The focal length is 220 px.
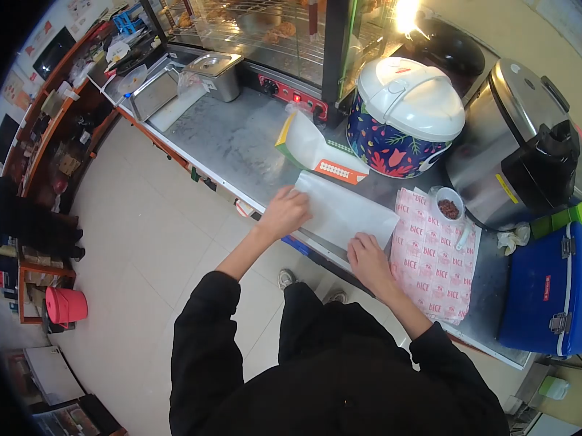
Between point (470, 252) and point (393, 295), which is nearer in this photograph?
point (393, 295)

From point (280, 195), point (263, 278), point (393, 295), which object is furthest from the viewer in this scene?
point (263, 278)

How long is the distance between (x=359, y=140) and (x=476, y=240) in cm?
42.9

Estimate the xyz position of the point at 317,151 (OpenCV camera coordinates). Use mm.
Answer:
(65, -169, 545)

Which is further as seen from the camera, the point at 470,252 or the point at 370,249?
the point at 470,252

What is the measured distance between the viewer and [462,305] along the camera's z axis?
15.50 inches

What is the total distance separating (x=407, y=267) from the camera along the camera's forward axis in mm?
442

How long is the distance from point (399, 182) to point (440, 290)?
0.299m

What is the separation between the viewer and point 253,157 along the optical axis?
0.566m

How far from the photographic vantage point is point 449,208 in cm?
44.8

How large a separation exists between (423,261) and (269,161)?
0.453 meters

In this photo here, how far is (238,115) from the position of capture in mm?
625

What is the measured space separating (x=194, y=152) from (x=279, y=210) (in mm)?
354

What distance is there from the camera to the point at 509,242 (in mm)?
412

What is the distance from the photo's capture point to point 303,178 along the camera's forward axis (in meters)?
0.519

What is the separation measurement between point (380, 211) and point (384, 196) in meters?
0.092

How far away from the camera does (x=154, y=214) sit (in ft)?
5.663

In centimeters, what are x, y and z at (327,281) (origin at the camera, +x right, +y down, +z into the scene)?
(21.6, 38.8, 132.2)

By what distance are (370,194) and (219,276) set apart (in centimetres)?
39.4

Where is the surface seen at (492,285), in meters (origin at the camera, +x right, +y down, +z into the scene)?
(0.550, 0.190, 0.411)

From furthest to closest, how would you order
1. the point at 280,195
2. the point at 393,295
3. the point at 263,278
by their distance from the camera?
the point at 263,278 > the point at 280,195 > the point at 393,295

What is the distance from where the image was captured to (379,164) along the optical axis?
478mm
